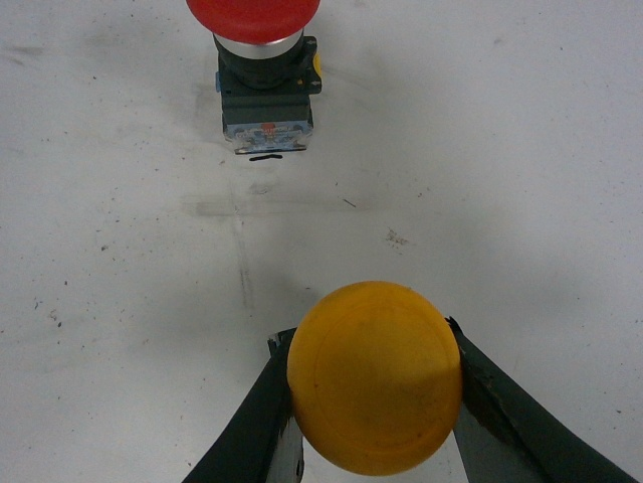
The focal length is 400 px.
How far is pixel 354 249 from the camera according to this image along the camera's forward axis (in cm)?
17.0

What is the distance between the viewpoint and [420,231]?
17.4 cm

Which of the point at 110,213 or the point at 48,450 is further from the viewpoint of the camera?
the point at 110,213

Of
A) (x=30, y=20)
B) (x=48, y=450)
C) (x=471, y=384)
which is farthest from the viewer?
(x=30, y=20)

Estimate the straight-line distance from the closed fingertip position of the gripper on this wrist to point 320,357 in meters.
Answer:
0.020

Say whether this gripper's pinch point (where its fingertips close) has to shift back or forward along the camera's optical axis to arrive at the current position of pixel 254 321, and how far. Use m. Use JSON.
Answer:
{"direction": "forward", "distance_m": 0.059}

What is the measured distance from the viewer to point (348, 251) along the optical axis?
16.9 cm

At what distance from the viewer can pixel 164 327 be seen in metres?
0.156

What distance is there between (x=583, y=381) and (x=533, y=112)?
0.125 metres

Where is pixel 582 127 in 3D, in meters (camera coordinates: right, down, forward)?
(0.127, -0.058, 0.194)

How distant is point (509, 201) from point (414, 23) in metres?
0.103

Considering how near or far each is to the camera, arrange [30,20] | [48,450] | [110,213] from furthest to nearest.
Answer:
[30,20], [110,213], [48,450]

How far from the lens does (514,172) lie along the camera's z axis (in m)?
0.185

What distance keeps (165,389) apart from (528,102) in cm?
20.9

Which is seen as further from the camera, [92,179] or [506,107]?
[506,107]

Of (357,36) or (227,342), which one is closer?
(227,342)

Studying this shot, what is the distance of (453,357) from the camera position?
0.083 metres

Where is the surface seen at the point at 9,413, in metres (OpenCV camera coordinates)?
(-0.114, 0.061, 0.145)

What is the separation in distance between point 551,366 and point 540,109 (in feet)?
0.400

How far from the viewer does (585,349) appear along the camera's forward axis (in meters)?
0.166

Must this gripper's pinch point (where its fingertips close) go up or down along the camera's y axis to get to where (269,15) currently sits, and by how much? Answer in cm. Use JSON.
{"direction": "up", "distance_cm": 8.6}

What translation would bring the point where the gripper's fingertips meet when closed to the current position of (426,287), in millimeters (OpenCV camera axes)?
(36, -5, 67)

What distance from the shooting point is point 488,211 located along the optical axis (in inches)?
7.04

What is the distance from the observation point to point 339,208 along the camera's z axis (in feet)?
0.571

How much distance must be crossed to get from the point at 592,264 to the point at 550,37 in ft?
0.397

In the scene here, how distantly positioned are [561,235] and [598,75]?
0.093 m

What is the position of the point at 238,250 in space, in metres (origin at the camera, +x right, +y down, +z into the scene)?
(-0.035, 0.001, 0.166)
